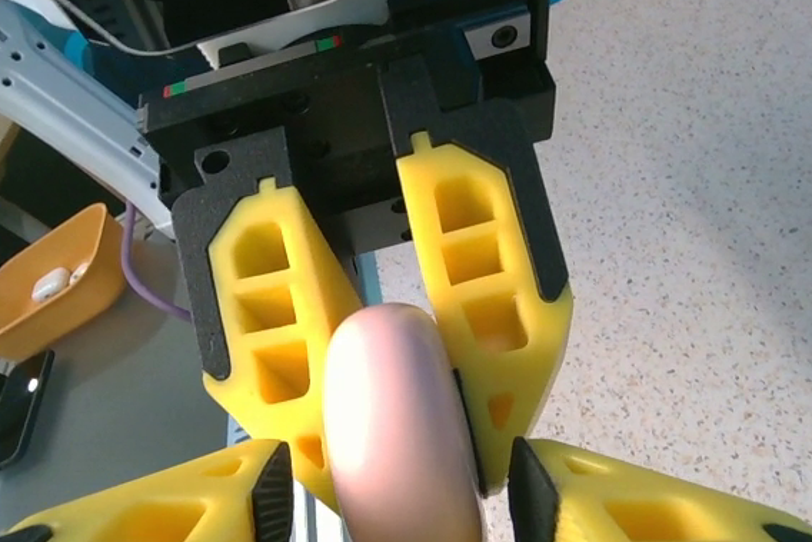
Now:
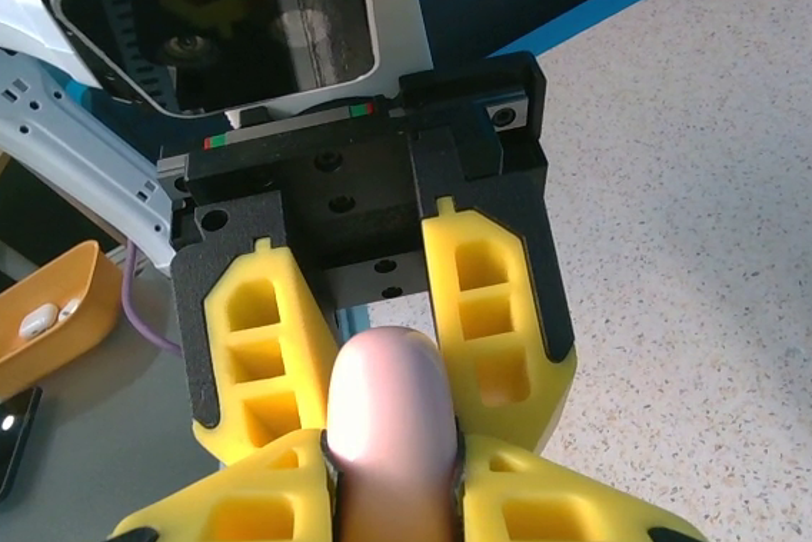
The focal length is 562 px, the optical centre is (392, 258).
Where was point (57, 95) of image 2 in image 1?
[40, 45]
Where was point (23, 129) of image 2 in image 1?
[6, 82]
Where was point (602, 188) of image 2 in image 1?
[626, 140]
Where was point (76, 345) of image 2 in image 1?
[86, 308]
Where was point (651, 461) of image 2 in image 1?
[674, 429]
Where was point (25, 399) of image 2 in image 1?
[38, 363]
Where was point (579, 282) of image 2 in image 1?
[600, 241]
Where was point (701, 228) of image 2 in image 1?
[733, 181]
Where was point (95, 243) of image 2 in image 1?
[102, 206]
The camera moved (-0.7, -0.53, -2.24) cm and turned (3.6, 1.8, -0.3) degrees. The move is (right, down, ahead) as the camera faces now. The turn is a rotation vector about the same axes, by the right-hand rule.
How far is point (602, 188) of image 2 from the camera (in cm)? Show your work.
Same point in image 1: (626, 140)
Lens distortion: small
Corrected for the turn = (626, 140) rotated by (-3.6, -1.8, 0.3) degrees = (604, 179)
Shift in y = 179 − 188 = -9 px, too small to triangulate
Depth ≈ 50.6 cm
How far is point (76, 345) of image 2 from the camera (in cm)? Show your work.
Same point in image 1: (86, 308)
Lens distortion: small
Corrected for the turn = (86, 308) rotated by (-3.6, -1.8, 0.3) degrees = (60, 343)
Shift in x = 60 − 76 = -16 px
Pixels from centre = 60 − 392 = -332 px
Depth = (focal length × move right − pixels from centre × move ahead) / shift = (562 × (-0.7) − (-332) × (-2.24)) / (-16) = (-393.4 − 743.68) / (-16) = -1137.08 / (-16) = 71.1 cm
